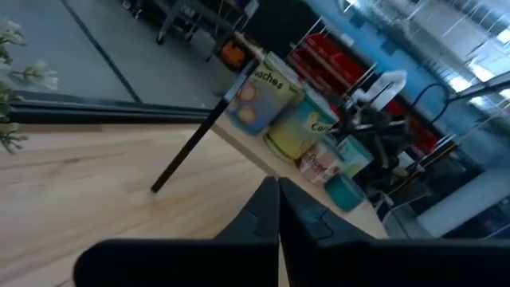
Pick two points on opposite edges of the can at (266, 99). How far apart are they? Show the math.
Actual size: about 6.4 cm
Endpoints: (246, 81), (280, 112)
Size in pixels = sqrt((280 - 246)^2 + (112 - 81)^2) = 46 px
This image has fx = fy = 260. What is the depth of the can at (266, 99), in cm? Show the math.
Depth = focal length * actual size / size in pixels = 260 * 6.4 / 46 = 36.2 cm
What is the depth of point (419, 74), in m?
3.73
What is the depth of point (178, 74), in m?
3.33
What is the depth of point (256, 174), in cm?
64.8
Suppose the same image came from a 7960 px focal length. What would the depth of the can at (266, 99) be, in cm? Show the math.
Depth = focal length * actual size / size in pixels = 7960 * 6.4 / 46 = 1107.5 cm
